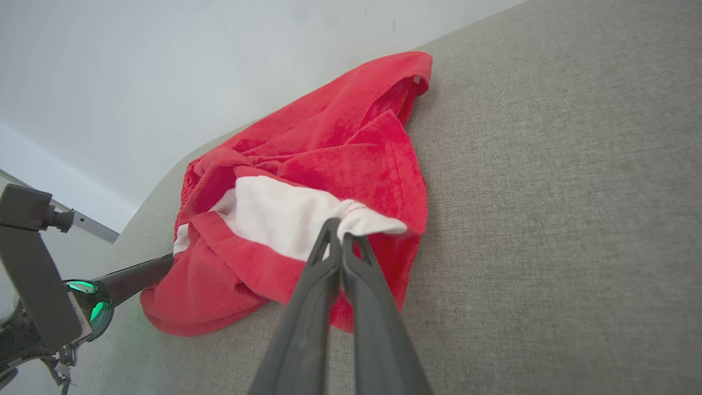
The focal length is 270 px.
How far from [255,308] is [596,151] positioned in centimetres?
21.7

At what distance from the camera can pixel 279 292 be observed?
12.6 centimetres

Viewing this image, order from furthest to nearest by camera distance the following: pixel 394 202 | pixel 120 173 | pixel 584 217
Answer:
pixel 120 173 > pixel 394 202 > pixel 584 217

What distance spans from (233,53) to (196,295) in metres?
0.497

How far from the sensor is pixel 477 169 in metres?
0.154

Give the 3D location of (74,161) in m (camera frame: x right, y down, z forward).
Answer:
(-0.928, -0.185, 0.857)

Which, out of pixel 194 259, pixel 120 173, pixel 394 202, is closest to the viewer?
pixel 394 202

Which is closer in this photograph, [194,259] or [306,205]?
[306,205]

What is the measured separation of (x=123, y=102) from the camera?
634 millimetres

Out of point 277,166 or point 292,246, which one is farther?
point 277,166

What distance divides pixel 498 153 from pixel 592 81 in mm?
69

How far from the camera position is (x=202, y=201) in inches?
7.84

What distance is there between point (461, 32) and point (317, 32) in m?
0.267

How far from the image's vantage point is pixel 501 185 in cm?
14.0

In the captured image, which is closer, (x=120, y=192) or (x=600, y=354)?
(x=600, y=354)

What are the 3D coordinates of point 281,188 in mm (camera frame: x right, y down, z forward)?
(-38, -15, 144)

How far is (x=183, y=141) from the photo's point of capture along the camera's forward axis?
696 millimetres

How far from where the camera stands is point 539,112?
15.4 centimetres

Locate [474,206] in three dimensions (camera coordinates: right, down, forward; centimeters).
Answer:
(6.6, -0.6, 14.2)

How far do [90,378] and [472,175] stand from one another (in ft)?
1.425

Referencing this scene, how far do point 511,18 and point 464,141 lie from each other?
17.1 centimetres

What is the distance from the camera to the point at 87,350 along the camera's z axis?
312 mm

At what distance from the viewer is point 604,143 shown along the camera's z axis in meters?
0.125
